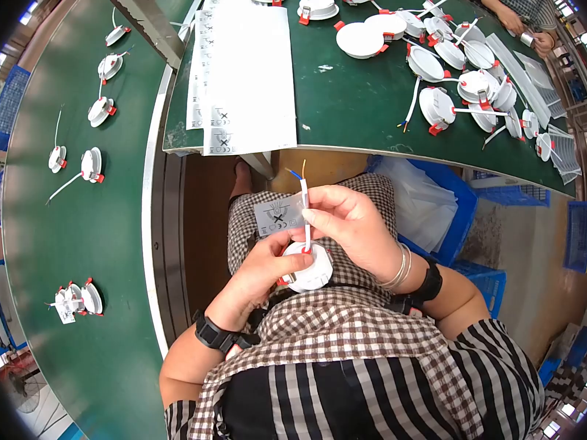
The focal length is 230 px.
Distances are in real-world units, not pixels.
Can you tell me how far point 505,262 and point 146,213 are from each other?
203.4 centimetres

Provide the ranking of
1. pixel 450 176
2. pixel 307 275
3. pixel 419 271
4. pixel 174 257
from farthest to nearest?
1. pixel 450 176
2. pixel 174 257
3. pixel 307 275
4. pixel 419 271

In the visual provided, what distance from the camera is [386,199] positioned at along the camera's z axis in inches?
21.62

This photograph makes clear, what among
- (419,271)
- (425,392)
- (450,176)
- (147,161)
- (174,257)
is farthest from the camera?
(450,176)

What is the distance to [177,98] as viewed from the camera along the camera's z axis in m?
0.292

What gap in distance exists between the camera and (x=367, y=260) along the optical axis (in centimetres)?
22.2

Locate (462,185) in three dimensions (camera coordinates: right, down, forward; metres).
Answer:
(0.886, -0.184, 0.931)

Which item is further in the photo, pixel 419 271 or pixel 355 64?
pixel 355 64

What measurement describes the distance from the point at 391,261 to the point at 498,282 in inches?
42.82

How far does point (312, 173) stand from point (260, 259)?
2.847 ft

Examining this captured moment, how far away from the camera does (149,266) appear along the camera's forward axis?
32.8 centimetres

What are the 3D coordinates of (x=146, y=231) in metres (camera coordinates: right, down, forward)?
(-0.252, 0.019, 0.325)

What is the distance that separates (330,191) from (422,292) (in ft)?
0.571

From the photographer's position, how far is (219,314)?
26.2 cm

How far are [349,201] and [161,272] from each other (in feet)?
1.131

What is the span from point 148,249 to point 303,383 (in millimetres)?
323

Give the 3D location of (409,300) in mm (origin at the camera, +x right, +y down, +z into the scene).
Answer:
(146, 103, 246)

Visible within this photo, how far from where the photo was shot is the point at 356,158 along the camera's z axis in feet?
3.314

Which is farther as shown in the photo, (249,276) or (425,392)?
(249,276)

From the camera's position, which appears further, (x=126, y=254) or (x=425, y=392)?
(x=126, y=254)

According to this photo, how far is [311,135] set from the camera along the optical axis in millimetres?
294

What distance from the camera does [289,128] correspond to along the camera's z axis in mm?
281

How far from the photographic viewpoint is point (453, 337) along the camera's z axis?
0.206 meters
